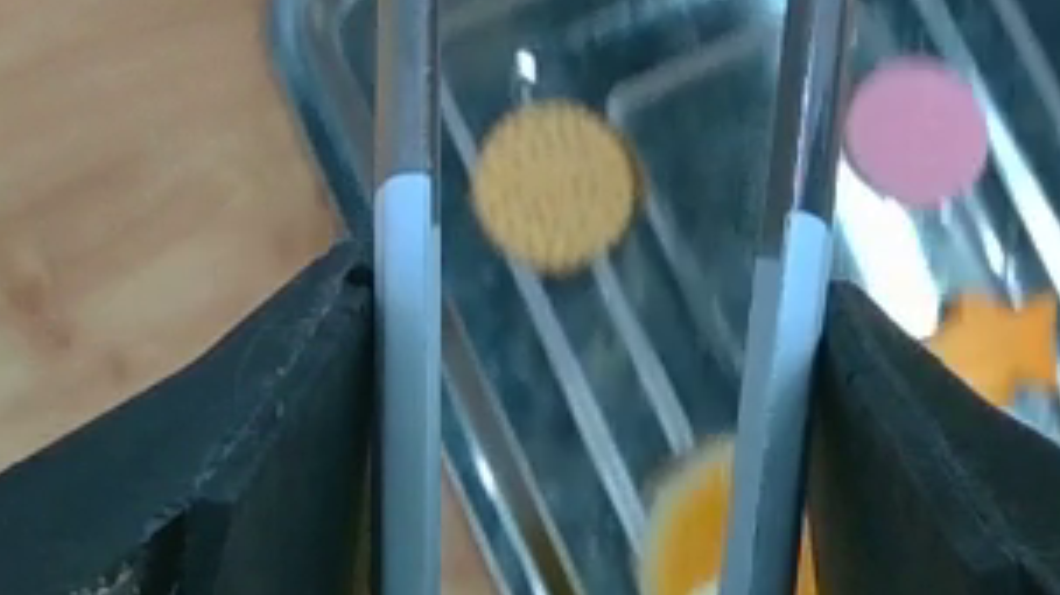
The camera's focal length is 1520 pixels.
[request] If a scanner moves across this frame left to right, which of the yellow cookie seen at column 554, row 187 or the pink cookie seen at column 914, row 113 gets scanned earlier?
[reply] The yellow cookie
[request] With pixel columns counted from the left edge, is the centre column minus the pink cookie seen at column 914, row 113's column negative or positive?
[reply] Negative
